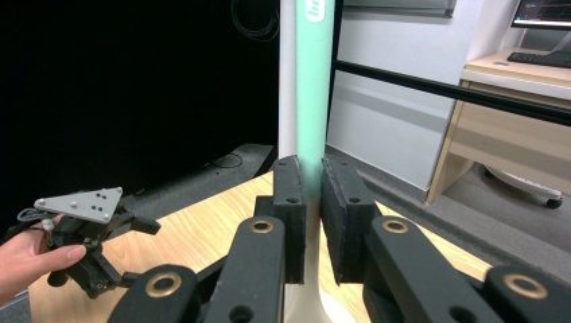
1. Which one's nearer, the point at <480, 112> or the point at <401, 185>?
That's the point at <480, 112>.
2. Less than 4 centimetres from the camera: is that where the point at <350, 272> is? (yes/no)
no
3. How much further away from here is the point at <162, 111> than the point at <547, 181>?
Something like 30.2 centimetres.
